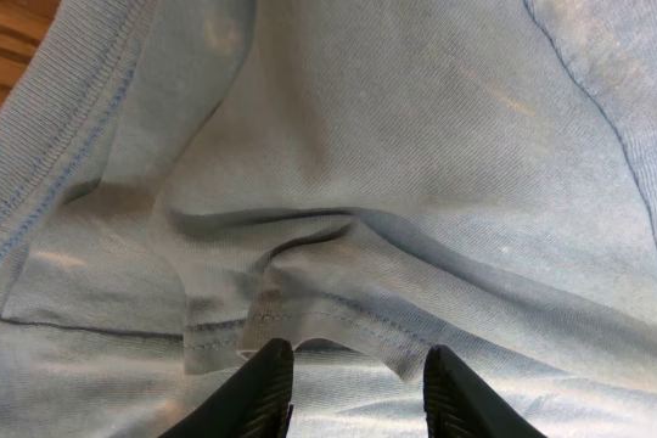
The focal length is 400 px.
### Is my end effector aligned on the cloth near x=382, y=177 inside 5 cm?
yes

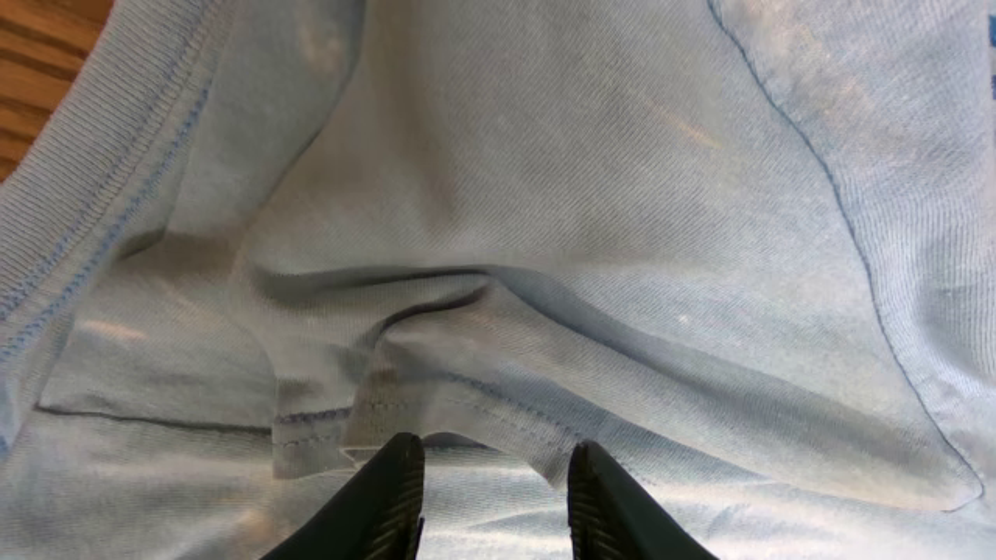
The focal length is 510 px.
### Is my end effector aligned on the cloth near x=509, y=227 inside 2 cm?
no

